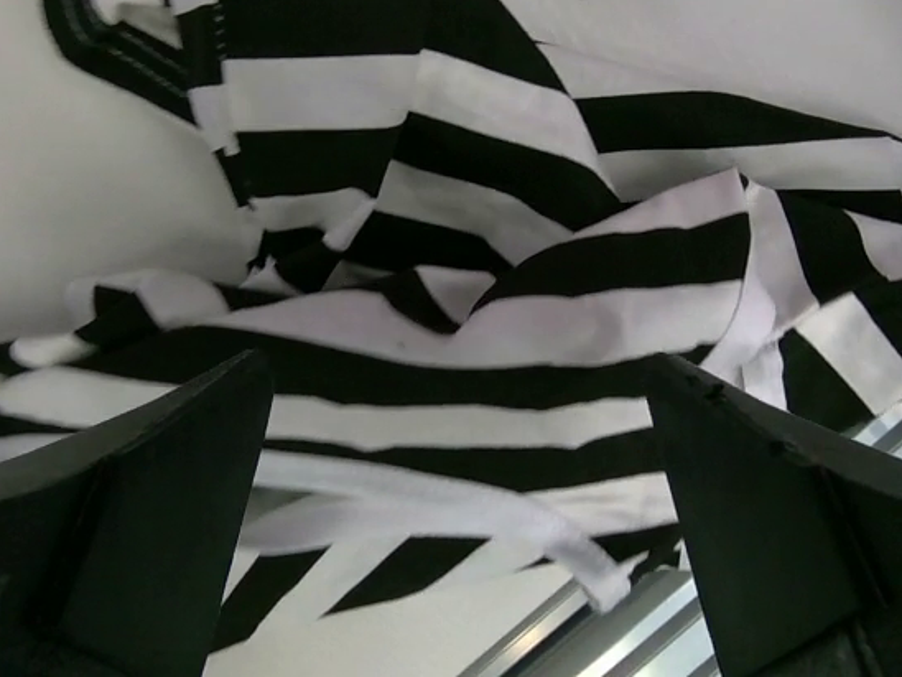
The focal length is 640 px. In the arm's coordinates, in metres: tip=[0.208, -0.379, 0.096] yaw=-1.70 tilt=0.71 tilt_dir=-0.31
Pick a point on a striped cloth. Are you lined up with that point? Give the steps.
Striped cloth: at (492, 216)
Where the gripper would land, going straight down: (453, 351)
Error right in the image ≈ 0.019 m
Error up in the image ≈ 0.032 m
Image right, in the arm's axes = (cos(yaw), sin(yaw)) = (cos(-1.70), sin(-1.70)) = (-0.129, -0.992)
Image up, in the arm's axes = (-sin(yaw), cos(yaw)) = (0.992, -0.129)
Move = error right × image right + error up × image up = 0.019 × (-0.129, -0.992) + 0.032 × (0.992, -0.129) = (0.029, -0.023) m
Goal = tip + move = (0.208, -0.379) + (0.029, -0.023) = (0.237, -0.402) m
Length of the move = √(0.029² + (-0.023)²) = 0.037 m
Lined up (within 0.02 m)? 0.037 ≥ 0.02, so no
